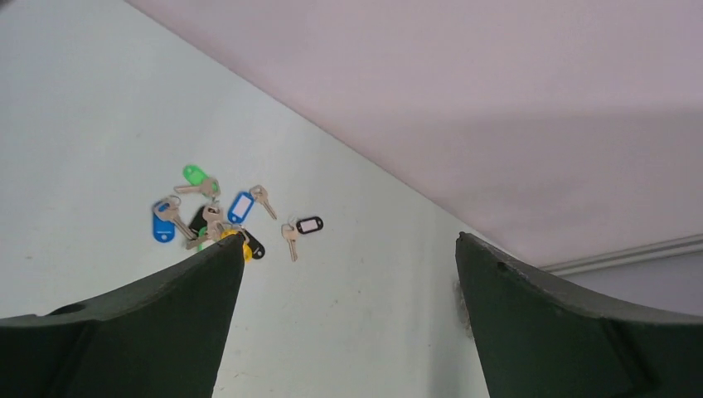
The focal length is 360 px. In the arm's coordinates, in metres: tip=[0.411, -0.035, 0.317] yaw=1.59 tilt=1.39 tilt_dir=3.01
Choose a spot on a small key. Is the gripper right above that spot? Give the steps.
Small key: pixel (257, 191)
Spot straight below the gripper: (164, 324)
Gap right in the picture ≈ 0.082 m
Gap up in the picture ≈ 0.182 m
Picture right, in the arm's axes = (cos(yaw), sin(yaw)) = (cos(1.59), sin(1.59)) = (-0.019, 1.000)
Picture up, in the arm's axes = (-sin(yaw), cos(yaw)) = (-1.000, -0.019)
Move = gap right * picture right + gap up * picture up = 0.082 * (-0.019, 1.000) + 0.182 * (-1.000, -0.019) = (-0.184, 0.079) m
Target = tip + move = (0.411, -0.035) + (-0.184, 0.079) = (0.227, 0.044) m
Length of the move = sqrt((-0.184)^2 + 0.079^2) = 0.200 m
Lined up (within 0.02 m)? 0.200 >= 0.02, so no
